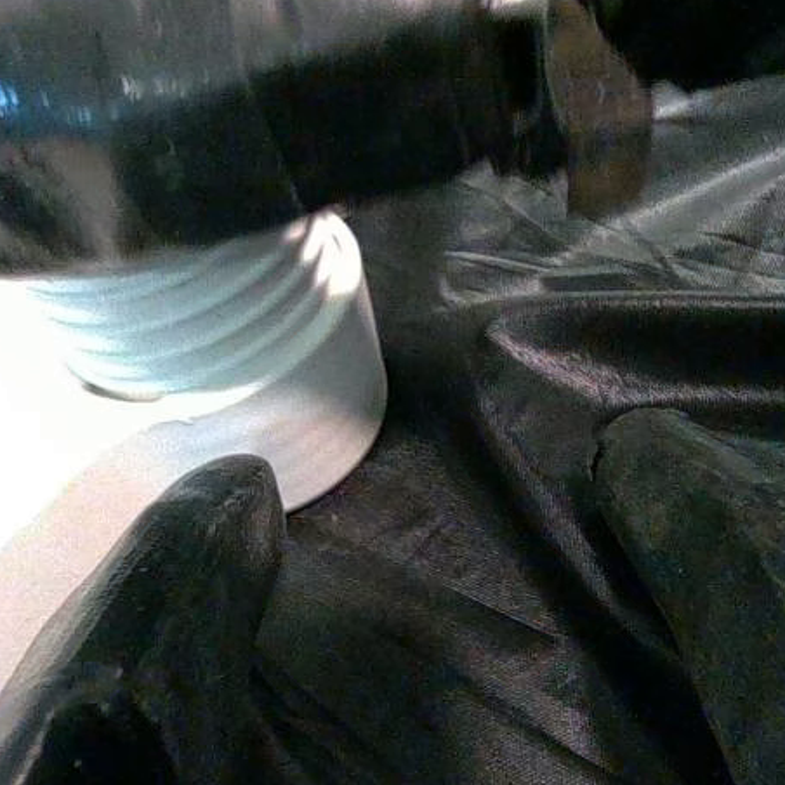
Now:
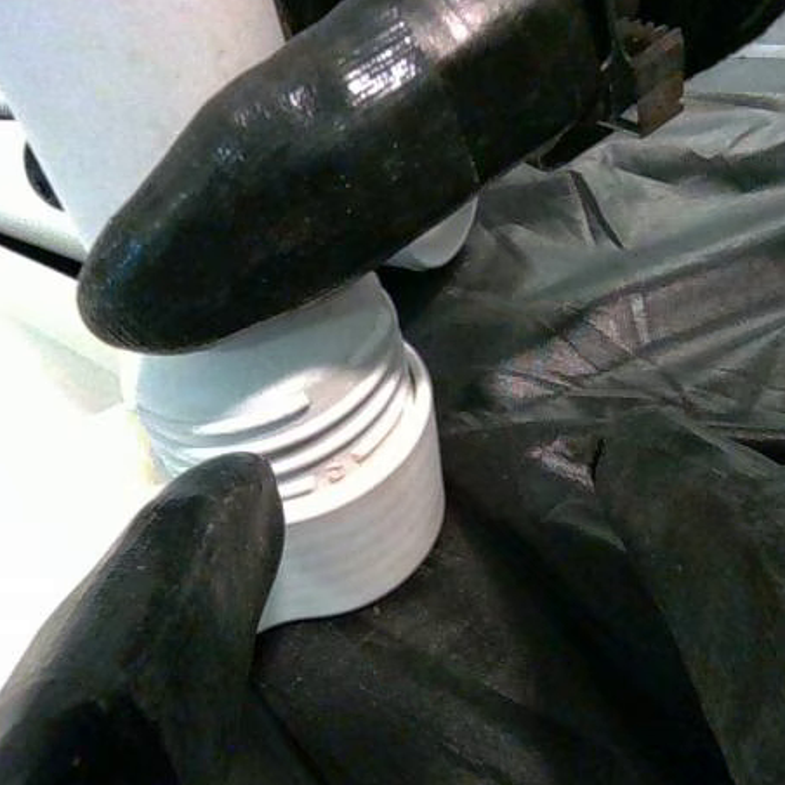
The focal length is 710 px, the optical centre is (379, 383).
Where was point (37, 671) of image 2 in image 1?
on the gripper
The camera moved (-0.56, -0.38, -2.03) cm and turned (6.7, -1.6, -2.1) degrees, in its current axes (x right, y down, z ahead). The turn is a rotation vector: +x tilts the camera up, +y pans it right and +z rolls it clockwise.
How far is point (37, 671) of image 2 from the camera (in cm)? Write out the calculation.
In image 1: it moves with the camera, so can't triangulate
Depth ≈ 5.8 cm
